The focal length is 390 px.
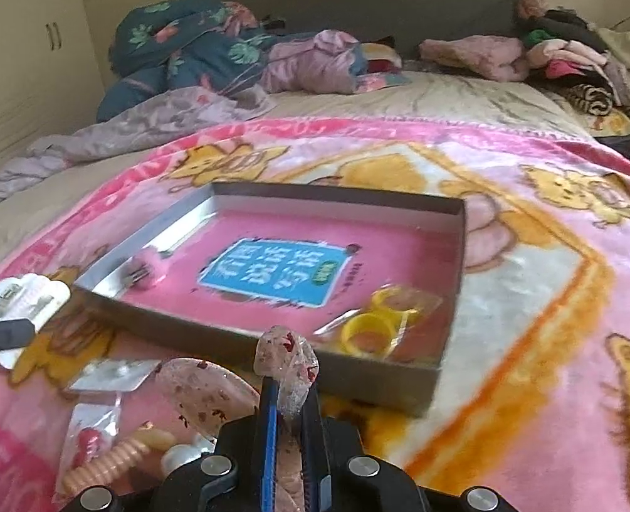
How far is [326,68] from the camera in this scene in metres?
1.195

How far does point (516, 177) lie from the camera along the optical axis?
0.495 m

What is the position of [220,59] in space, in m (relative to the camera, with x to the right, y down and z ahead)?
(-0.322, -0.709, 1.224)

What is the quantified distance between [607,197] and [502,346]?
1.255 ft

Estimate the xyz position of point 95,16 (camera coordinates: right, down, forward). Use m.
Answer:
(-1.605, -1.900, 2.172)

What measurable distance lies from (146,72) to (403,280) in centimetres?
135.5

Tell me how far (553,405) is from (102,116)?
1.505 meters

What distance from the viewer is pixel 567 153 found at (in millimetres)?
582

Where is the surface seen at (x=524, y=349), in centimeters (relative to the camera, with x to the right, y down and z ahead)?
(14.8, 6.1, 23.7)

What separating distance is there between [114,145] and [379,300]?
3.152 ft

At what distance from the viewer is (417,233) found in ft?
1.240

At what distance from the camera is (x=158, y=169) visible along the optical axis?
65.2cm

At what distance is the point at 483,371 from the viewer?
0.228m

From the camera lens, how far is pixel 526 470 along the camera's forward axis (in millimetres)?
165

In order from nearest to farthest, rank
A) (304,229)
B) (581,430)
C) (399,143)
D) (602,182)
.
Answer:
1. (581,430)
2. (304,229)
3. (602,182)
4. (399,143)

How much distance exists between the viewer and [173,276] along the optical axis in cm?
35.5

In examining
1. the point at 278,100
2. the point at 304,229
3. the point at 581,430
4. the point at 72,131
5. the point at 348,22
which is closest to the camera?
the point at 581,430

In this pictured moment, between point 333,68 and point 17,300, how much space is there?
120.4 centimetres

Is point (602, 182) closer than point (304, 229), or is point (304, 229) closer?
point (304, 229)

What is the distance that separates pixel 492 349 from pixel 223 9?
61.60 inches

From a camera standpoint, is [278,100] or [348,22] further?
[348,22]

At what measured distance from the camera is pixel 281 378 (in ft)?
0.372

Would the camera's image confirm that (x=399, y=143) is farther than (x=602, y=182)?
Yes
